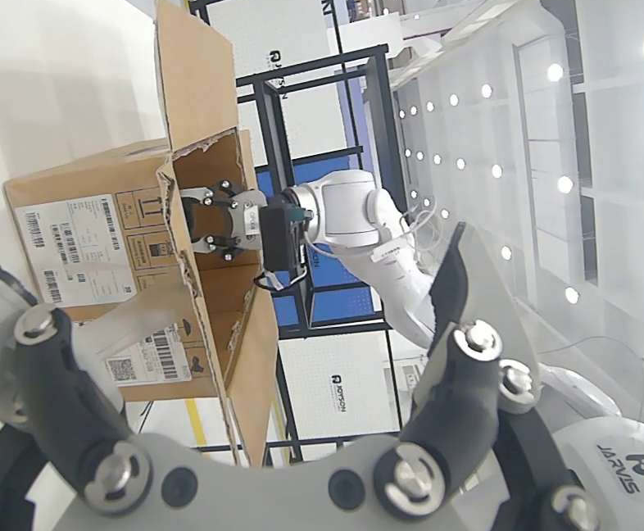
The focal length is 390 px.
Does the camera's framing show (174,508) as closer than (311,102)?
Yes

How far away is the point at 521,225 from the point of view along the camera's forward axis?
5285 millimetres

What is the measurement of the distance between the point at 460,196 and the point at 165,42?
20.802ft

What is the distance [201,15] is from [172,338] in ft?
11.03

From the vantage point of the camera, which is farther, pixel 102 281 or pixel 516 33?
pixel 516 33

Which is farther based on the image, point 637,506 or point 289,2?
point 289,2

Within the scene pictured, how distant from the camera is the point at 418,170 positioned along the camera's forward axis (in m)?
6.47

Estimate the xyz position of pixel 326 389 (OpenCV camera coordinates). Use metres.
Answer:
(0.031, 1.108, 3.738)

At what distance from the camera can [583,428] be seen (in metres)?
0.56

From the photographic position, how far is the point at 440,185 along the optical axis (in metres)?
6.40

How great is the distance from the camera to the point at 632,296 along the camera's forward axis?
4297 mm

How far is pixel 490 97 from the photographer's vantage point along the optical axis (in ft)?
16.81

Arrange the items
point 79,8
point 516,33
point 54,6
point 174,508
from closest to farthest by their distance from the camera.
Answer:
1. point 174,508
2. point 54,6
3. point 79,8
4. point 516,33

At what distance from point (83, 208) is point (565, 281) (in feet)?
18.24

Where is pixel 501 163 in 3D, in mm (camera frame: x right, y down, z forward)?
(2340, -1337, 5312)

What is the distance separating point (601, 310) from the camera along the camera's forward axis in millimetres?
4650

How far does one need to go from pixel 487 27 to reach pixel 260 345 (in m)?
5.66

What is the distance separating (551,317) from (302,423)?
338.1cm

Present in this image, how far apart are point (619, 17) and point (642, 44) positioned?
1.221 ft

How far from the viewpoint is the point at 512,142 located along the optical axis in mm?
5025

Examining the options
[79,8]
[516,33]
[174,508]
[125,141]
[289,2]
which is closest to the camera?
[174,508]

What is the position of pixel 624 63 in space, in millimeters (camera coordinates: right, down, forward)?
(2826, -1859, 3659)

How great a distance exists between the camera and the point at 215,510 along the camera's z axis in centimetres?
5.8
